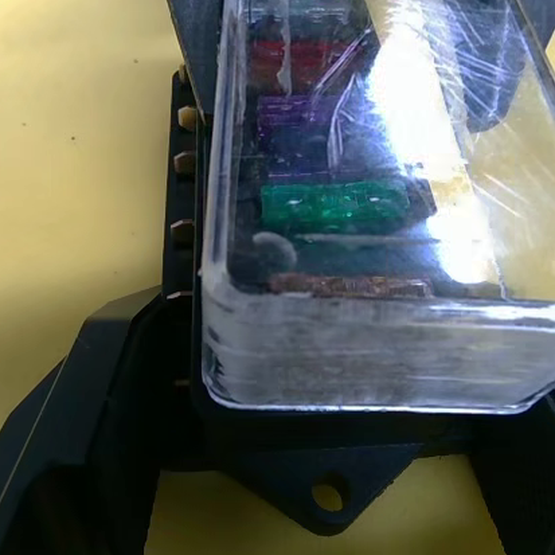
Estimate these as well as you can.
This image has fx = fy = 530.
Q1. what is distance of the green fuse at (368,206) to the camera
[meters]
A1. ~0.061 m.

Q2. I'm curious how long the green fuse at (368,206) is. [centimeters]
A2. ~1.7 cm.

